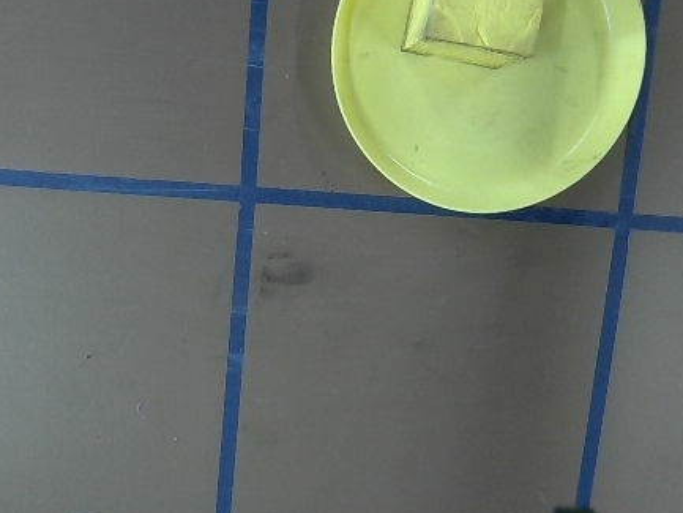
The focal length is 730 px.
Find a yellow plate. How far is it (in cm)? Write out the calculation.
Pixel: (470, 138)
Edge pixels: (332, 48), (644, 48)
Apparent span = 644 - 332 = 312 px
Actual span: about 18.4 cm
Depth = focal length * actual span / apparent span = 730 * 18.4 / 312 = 43.1 cm
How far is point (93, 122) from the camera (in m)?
0.439
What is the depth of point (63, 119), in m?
0.438
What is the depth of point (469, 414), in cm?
47.4
